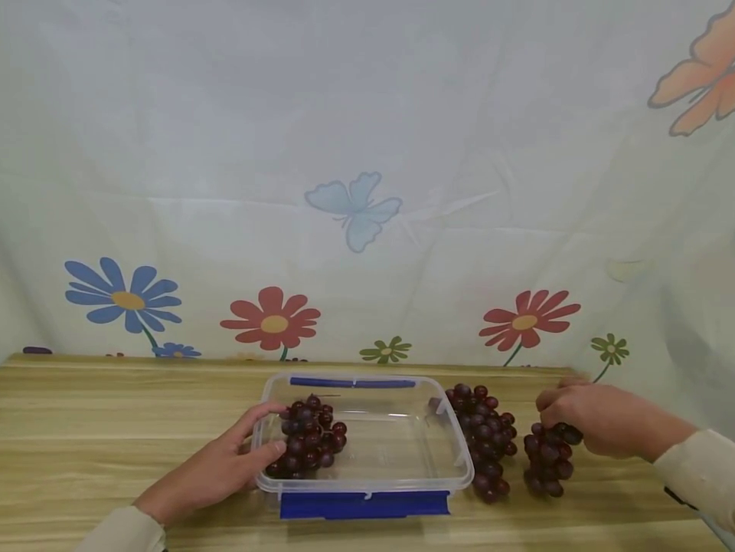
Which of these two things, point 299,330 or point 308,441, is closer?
point 308,441

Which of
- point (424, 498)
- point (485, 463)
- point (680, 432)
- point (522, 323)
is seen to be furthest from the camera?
point (522, 323)

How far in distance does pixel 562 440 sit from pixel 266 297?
17.25 inches

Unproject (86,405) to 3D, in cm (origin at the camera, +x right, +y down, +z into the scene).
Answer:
(-39.9, 20.4, 51.2)

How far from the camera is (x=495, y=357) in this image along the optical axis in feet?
2.393

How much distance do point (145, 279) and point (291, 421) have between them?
0.288m

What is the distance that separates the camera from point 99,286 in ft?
1.628

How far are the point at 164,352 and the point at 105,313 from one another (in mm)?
120

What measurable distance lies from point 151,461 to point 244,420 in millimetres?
157

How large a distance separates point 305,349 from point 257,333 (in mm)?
101

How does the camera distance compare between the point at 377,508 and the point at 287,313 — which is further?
the point at 287,313

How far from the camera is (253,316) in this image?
558 mm

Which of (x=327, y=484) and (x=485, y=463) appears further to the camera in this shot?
(x=485, y=463)

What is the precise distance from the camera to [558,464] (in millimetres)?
475

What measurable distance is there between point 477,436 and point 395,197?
38.0 cm

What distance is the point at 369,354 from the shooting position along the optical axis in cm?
67.8

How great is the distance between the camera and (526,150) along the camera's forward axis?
1.490ft

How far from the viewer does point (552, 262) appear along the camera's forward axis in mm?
583

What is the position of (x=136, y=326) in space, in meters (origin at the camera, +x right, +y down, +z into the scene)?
(-0.353, 0.086, 0.556)

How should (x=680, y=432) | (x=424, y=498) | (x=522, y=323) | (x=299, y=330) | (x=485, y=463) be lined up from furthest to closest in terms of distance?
(x=522, y=323) > (x=299, y=330) > (x=485, y=463) > (x=424, y=498) > (x=680, y=432)

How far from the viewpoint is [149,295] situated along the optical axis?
20.04 inches

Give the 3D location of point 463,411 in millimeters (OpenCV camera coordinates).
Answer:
(146, 228, 577)

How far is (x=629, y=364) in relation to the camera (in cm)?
66.8
